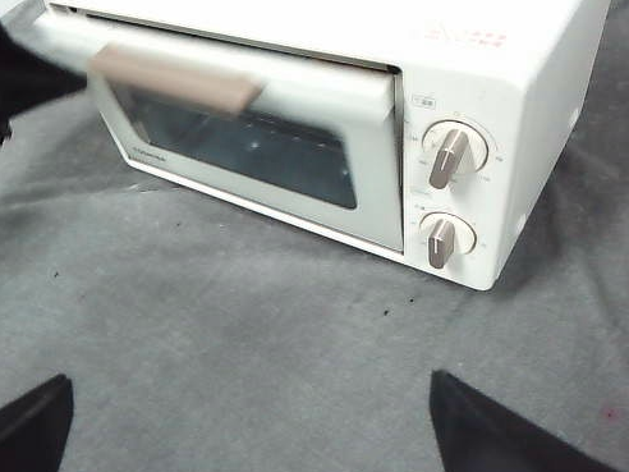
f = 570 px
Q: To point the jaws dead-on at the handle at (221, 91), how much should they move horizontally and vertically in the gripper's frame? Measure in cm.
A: left: 1.9 and up: 3.5
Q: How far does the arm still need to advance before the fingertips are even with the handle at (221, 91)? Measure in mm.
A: 276
